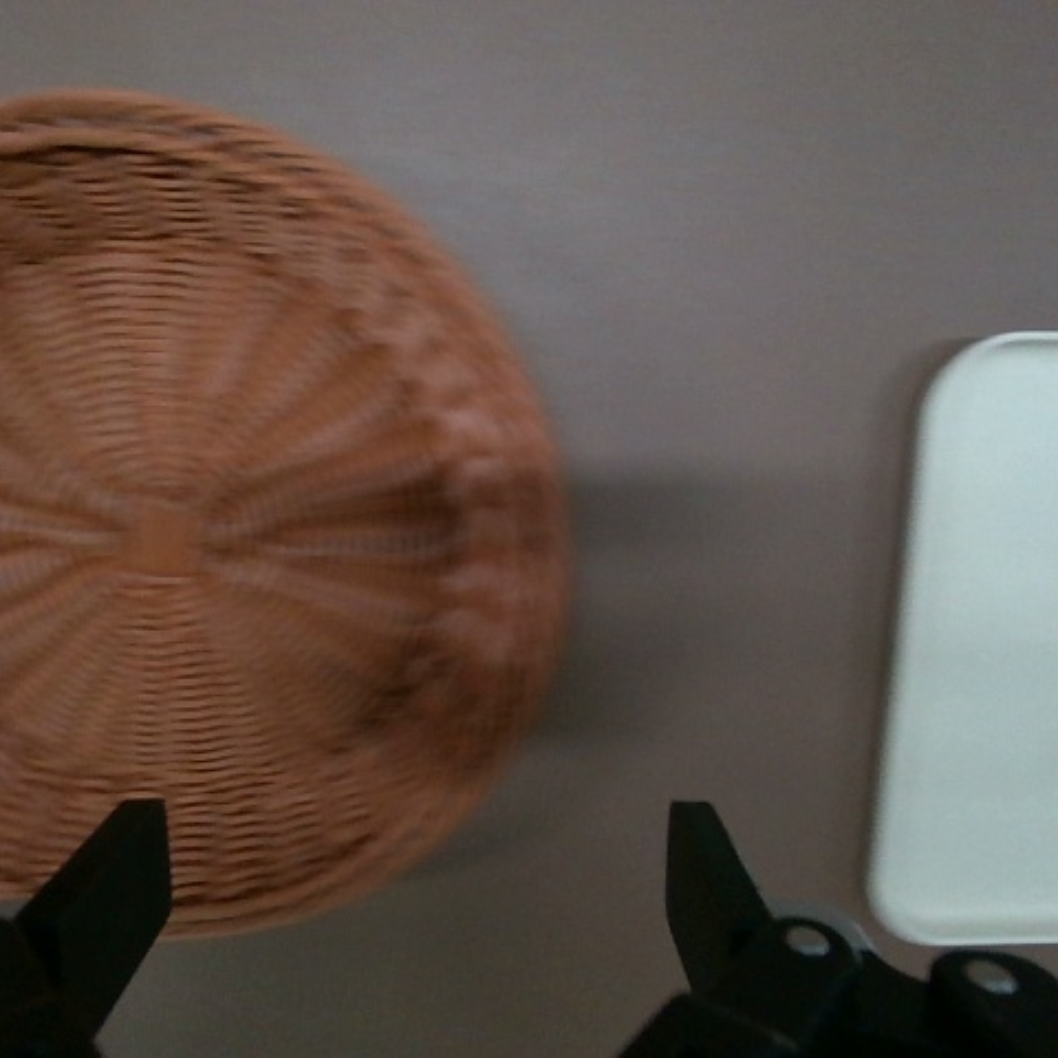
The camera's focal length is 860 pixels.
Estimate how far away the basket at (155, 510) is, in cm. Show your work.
True span ≈ 29.0 cm
Opposite edges: (173, 104), (173, 937)
Span in the image = 937 − 104 = 833 px
Distance from the camera = focal length × true span ÷ span in the image = 860 × 29.0 ÷ 833 = 29.9 cm
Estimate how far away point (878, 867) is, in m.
0.372
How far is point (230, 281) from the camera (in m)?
0.308
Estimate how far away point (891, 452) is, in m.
0.336
